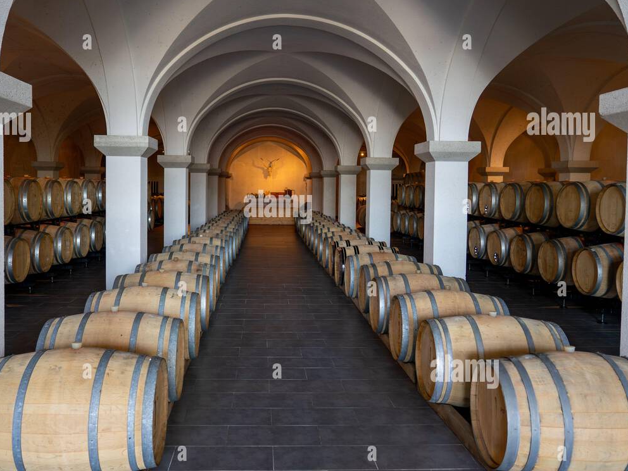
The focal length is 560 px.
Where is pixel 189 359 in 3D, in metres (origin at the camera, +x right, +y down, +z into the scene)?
(-1.23, 1.23, 5.46)

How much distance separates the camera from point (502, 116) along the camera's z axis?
19.6 meters

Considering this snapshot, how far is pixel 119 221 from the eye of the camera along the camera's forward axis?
8.68 meters

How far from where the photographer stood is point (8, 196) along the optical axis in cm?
961

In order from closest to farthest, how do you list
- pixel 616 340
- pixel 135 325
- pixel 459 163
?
pixel 135 325
pixel 616 340
pixel 459 163

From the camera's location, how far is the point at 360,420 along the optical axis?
4.62 metres

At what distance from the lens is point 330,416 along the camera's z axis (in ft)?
15.3

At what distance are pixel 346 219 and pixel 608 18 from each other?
32.9 ft

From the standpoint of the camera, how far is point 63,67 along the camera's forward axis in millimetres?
13761

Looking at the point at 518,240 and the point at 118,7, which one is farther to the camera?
the point at 518,240

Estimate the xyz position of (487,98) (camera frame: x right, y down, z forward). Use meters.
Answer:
(5.54, -4.40, 18.39)

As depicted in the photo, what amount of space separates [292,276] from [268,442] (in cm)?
814

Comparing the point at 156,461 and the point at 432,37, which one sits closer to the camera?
the point at 156,461

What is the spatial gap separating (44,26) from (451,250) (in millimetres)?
7056

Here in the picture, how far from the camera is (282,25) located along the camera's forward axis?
10125 millimetres

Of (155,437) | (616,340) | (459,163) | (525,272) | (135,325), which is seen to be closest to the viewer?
(155,437)

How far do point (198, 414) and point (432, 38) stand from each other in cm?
657

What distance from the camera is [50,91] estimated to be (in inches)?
640

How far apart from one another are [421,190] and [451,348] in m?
14.6

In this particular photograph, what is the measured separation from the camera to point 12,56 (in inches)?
482

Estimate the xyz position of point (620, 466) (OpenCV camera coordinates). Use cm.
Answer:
(170, 129, 324)

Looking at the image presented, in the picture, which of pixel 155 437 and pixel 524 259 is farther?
pixel 524 259

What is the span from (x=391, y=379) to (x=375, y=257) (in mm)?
3178
